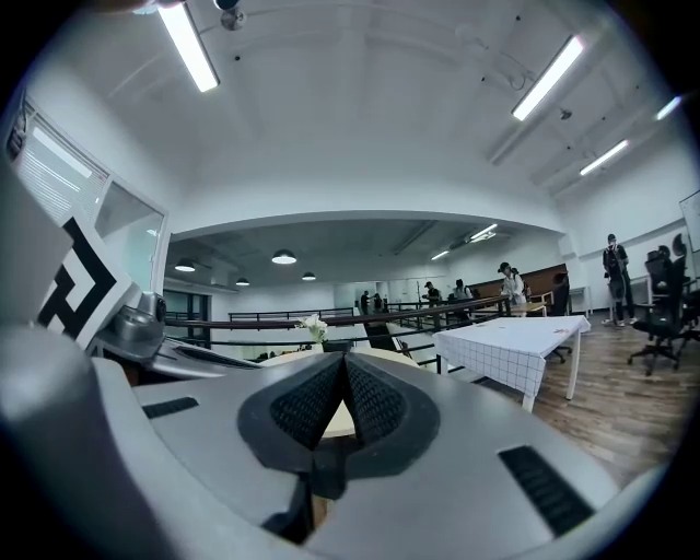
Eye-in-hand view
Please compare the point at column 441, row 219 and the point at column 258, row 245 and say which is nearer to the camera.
The point at column 441, row 219.

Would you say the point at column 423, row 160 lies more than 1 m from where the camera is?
Yep.

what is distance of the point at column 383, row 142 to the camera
Roughly 1.55 m.

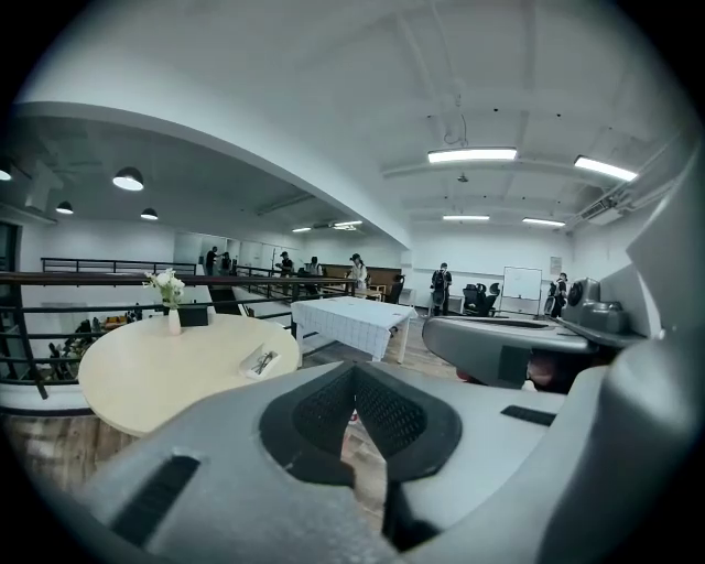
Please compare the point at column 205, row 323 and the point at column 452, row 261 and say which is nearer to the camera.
The point at column 205, row 323.

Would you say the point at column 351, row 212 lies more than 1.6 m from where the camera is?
Yep.

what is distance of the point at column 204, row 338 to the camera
Roughly 0.61 m.

